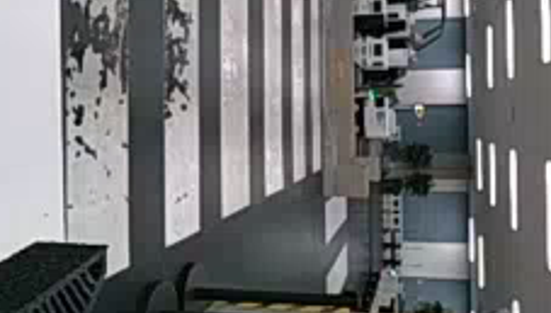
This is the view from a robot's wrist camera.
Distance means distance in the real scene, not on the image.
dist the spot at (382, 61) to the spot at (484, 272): 17.5 feet
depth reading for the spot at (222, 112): 10.7 feet
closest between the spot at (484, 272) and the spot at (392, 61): The spot at (392, 61)
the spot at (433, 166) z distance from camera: 44.3 feet
